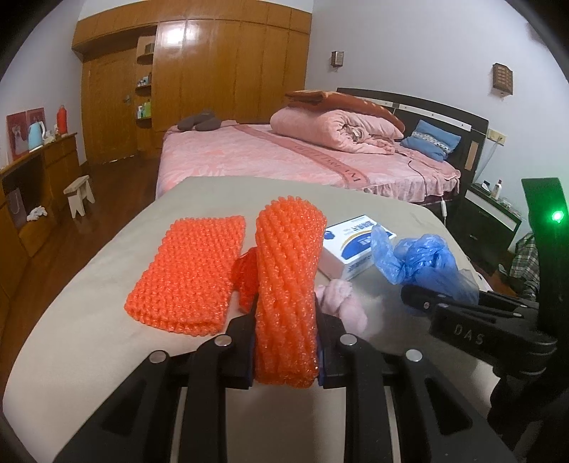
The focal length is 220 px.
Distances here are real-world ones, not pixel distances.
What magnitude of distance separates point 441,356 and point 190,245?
0.910 feet

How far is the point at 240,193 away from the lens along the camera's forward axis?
1.224 feet

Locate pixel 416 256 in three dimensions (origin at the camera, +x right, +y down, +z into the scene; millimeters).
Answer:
(115, 12, 165)

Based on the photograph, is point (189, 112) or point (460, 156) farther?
point (189, 112)

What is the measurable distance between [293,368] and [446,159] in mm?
1916

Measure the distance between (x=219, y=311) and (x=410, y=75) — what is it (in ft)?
8.017

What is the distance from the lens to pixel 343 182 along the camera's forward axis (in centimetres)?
72.3

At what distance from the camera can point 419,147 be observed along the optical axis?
134.5cm

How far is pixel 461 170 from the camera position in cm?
125.2

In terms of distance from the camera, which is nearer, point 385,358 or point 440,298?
point 385,358

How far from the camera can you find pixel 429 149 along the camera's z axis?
1290 mm

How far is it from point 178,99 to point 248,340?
10.337 feet

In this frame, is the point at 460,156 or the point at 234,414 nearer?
the point at 234,414

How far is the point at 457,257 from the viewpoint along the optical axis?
0.914 ft

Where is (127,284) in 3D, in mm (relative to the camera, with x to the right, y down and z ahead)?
(-163, 44, 181)

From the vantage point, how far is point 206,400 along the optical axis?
46 mm

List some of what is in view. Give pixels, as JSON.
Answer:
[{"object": "orange foam net", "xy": [288, 285]}]

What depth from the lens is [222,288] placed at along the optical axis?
0.175 metres
